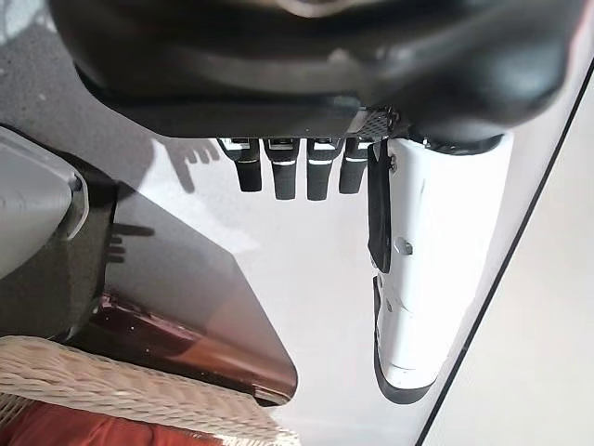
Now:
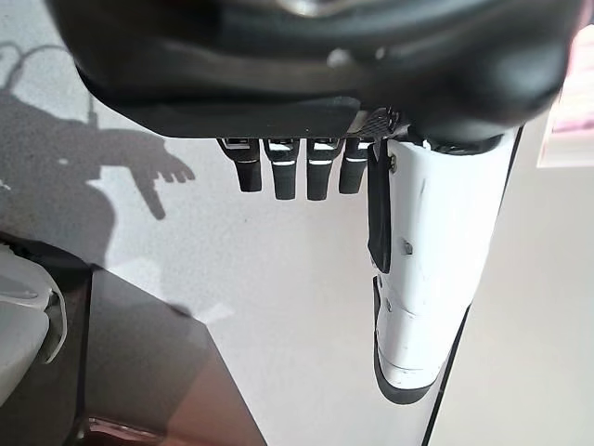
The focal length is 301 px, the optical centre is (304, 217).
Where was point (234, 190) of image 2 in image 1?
hidden
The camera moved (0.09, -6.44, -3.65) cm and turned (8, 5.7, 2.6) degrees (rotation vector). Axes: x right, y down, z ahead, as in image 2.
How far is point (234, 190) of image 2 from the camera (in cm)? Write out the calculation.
Same point in image 1: hidden, so can't triangulate
Depth ≈ 73.5 cm
